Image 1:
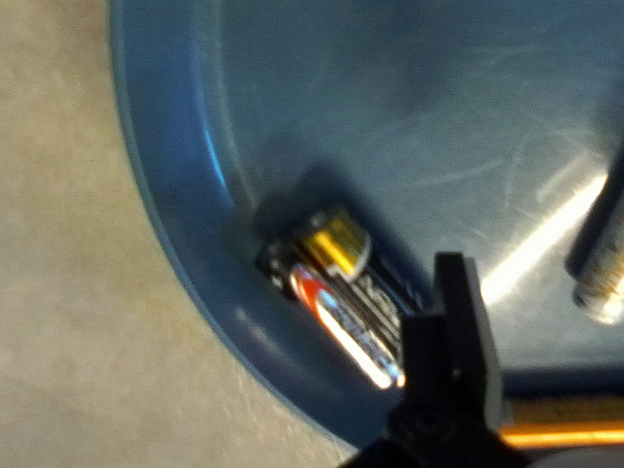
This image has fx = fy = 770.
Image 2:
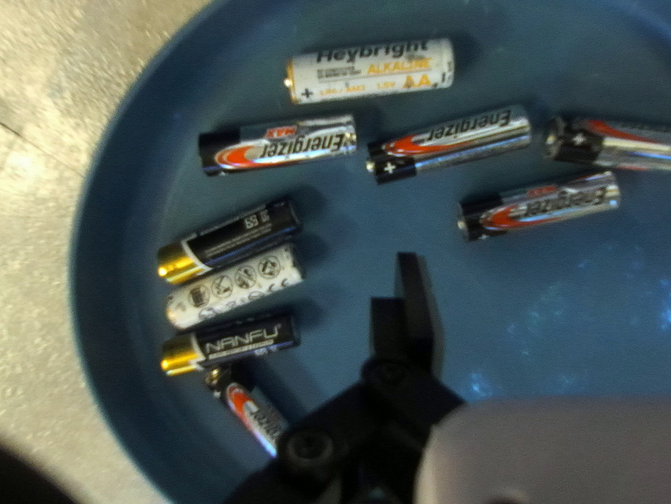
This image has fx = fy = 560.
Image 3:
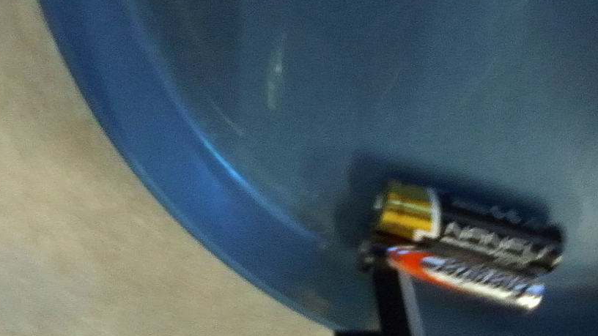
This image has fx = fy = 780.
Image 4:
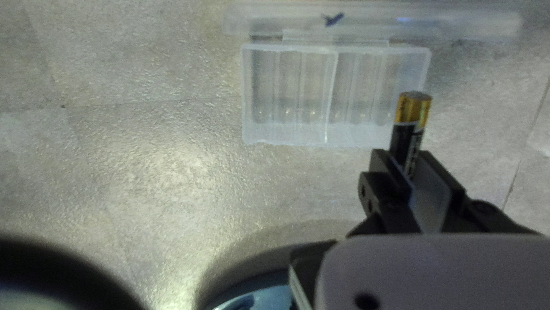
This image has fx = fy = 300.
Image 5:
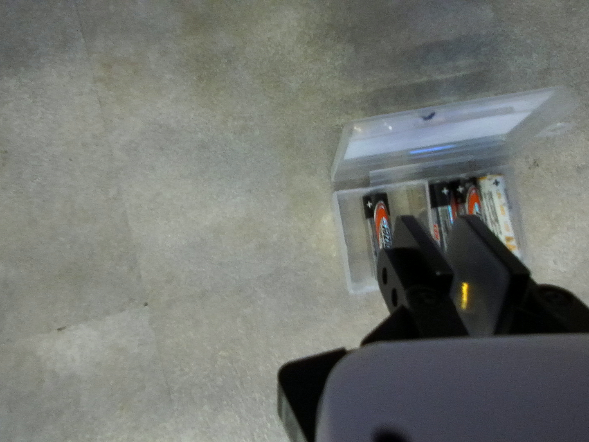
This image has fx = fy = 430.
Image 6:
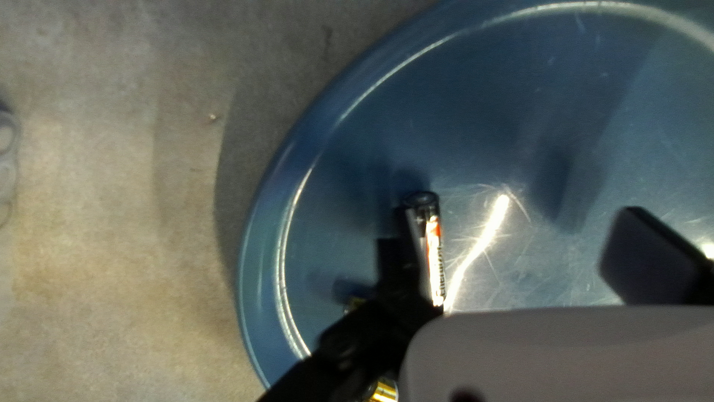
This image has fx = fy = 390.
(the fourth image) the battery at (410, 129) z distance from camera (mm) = 141
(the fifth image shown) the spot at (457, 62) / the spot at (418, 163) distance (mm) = 76
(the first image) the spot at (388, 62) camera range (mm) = 169
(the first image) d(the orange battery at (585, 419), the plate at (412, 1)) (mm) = 125
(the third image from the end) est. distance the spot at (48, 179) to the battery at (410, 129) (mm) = 246
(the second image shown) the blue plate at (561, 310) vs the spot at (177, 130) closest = spot at (177, 130)
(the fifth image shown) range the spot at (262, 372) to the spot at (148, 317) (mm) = 75
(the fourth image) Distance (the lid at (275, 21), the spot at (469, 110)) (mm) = 136
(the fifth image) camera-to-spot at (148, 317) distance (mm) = 250
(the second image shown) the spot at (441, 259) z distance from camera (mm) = 200
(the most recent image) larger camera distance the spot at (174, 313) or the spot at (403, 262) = spot at (174, 313)
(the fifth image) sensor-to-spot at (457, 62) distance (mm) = 270
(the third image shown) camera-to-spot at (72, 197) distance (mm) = 213
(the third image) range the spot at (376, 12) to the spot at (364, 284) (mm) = 73
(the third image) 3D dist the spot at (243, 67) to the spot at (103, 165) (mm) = 49
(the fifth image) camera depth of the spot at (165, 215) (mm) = 255
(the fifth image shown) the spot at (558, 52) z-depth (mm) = 273
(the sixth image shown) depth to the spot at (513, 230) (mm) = 169
